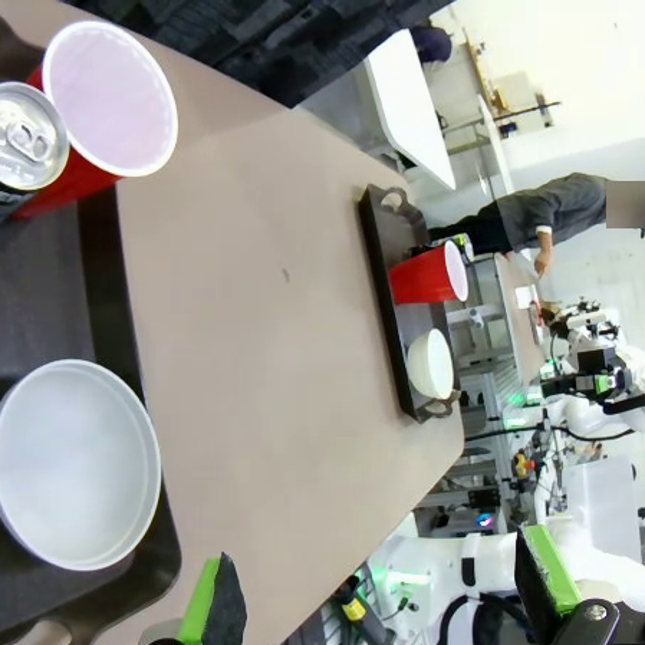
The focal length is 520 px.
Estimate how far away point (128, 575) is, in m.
0.324
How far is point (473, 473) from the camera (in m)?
2.694
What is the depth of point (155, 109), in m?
0.294
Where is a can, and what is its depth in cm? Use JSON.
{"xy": [6, 150], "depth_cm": 18.5}
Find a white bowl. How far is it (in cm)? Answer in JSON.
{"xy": [73, 463], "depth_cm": 29.5}
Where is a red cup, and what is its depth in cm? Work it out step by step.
Position in the image: (428, 279)
Edge pixels: (389, 275), (464, 270)
Span in the image = sqrt((464 - 389)**2 + (275 - 270)**2) = 75 px
Real span ~ 12.5 cm
Depth = focal length * real span / span in the image = 520 * 12.5 / 75 = 86.7 cm
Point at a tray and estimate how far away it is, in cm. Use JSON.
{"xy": [35, 295], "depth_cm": 29.8}
